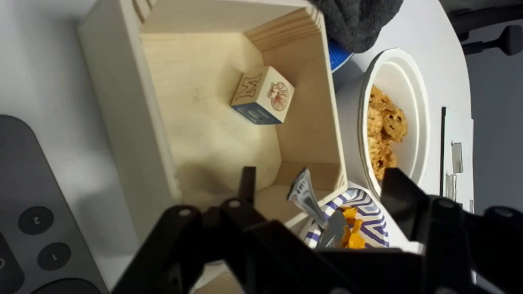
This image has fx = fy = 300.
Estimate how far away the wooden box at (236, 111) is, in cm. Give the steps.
Physical size ≈ 14.3 cm
Edge pixels: (104, 121), (335, 104)
Apparent size = √((335 − 104)² + (121 − 104)²) = 232 px
Depth = focal length × physical size / apparent size = 300 × 14.3 / 232 = 18.5 cm
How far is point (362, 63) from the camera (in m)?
0.354
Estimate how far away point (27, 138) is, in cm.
13.8
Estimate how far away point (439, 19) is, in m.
0.540
